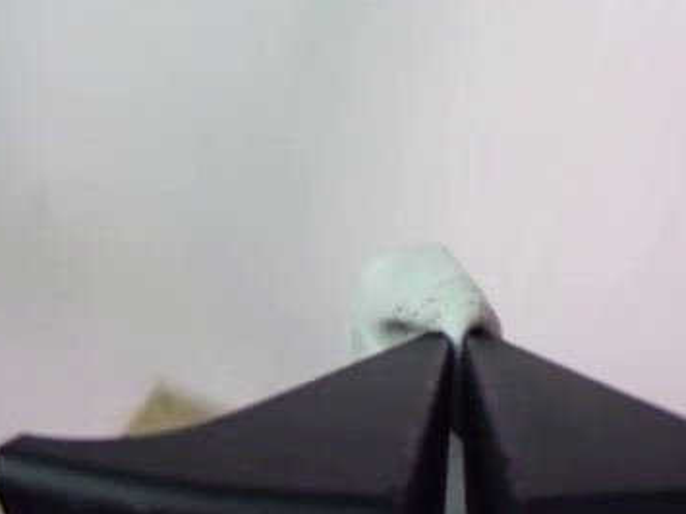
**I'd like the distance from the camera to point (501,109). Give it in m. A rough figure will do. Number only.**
0.57

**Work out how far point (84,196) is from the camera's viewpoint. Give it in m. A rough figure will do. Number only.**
0.70

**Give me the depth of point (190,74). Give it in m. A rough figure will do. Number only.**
0.63

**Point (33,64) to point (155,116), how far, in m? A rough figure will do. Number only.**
0.17

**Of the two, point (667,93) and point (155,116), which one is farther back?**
point (155,116)

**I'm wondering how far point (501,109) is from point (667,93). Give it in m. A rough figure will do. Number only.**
0.15

